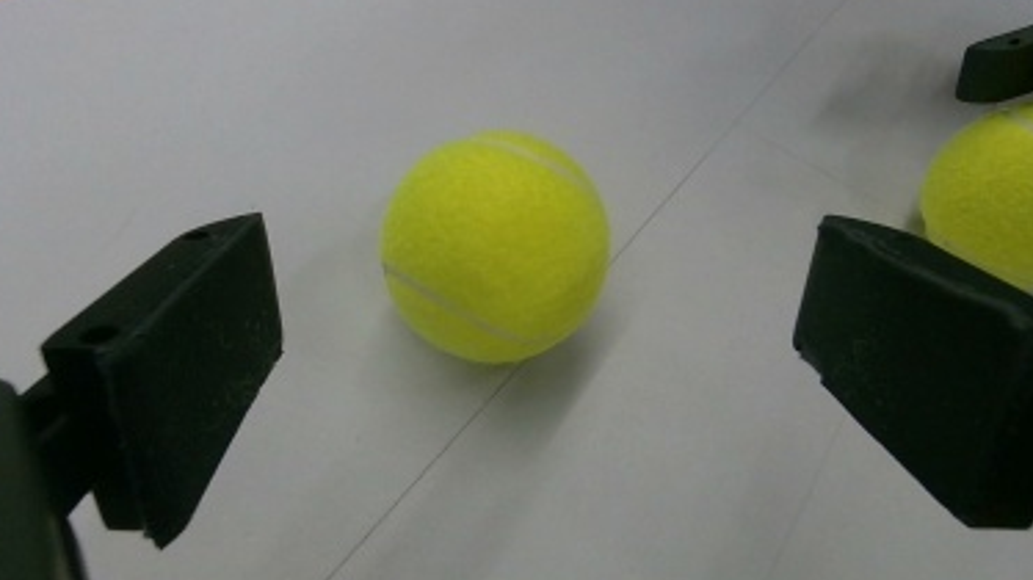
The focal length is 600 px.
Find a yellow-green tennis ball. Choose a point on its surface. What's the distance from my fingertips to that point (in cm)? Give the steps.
Where the fingertips would meet: pixel (526, 270), depth ≈ 10.8 cm
Yellow-green tennis ball: pixel (493, 227), depth ≈ 14.6 cm
Forward = object depth - fingertip depth = 14.6 - 10.8 = 3.8 cm
Right of the fingertips ≈ -0.6 cm
Down from the fingertips ≈ -1.2 cm
Total distance = sqrt(forward^2 + right^2 + down^2) = sqrt(3.8^2 + (-0.6)^2 + (-1.2)^2) = 4.0 cm
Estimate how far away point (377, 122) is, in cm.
25.1
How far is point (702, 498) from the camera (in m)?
0.176
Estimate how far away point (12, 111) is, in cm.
23.7
